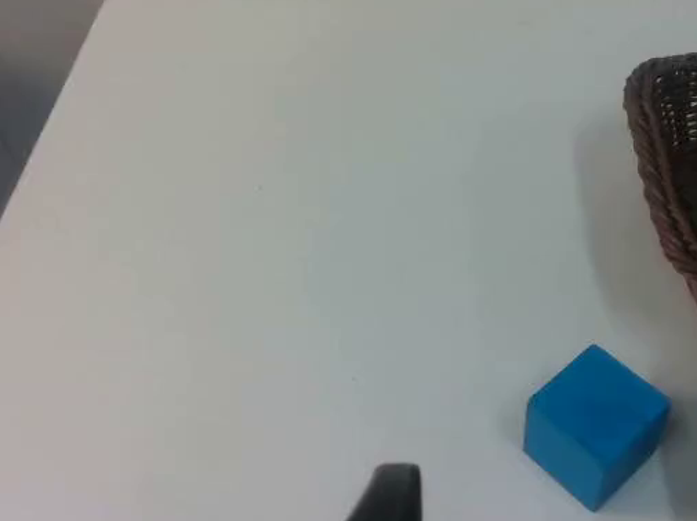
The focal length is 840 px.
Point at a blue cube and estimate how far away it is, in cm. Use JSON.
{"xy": [595, 422], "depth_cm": 39.3}
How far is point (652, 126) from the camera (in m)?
0.491
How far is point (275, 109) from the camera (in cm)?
62.9
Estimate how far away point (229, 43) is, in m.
0.686
